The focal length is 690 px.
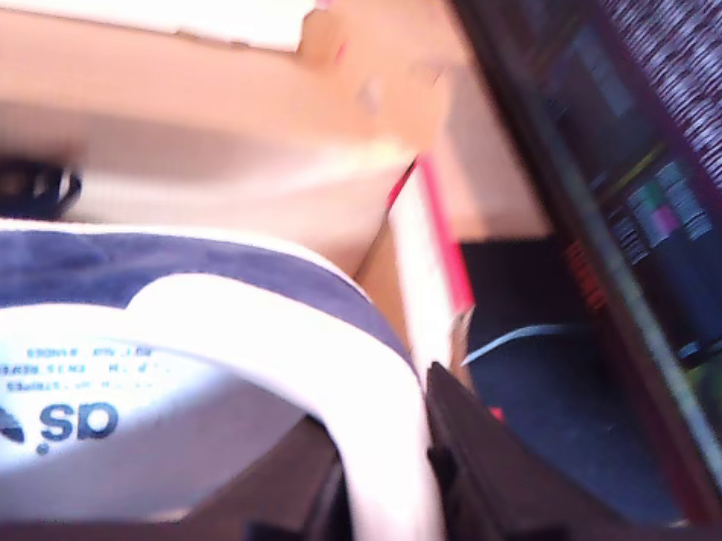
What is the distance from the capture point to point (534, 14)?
329mm

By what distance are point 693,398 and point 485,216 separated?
0.23 m

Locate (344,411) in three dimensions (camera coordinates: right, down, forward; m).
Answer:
(-0.002, 0.020, 0.101)

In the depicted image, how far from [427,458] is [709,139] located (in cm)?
20.0

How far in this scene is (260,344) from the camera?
109 millimetres

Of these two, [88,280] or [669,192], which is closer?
[88,280]

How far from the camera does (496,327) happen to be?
39.7 cm

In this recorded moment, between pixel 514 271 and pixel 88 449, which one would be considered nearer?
pixel 88 449

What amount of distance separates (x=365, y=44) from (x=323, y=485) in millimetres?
385

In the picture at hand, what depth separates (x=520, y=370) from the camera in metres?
0.39

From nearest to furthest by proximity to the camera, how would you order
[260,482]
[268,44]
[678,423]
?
[260,482]
[678,423]
[268,44]

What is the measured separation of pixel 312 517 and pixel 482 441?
28 millimetres

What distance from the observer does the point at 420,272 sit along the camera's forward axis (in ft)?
0.96

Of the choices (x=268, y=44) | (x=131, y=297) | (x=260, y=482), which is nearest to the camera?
(x=260, y=482)

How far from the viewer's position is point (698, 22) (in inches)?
9.92

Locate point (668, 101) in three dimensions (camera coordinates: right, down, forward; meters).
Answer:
(0.119, -0.066, 0.263)

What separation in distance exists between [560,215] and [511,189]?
17.7 centimetres

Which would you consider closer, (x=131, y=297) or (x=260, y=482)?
(x=260, y=482)

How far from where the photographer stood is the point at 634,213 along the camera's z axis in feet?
0.90

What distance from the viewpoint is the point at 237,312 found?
0.363ft

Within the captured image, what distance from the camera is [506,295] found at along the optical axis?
0.41 m

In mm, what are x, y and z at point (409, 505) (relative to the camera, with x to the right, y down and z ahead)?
(7, 32, 97)

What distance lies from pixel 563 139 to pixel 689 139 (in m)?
0.07
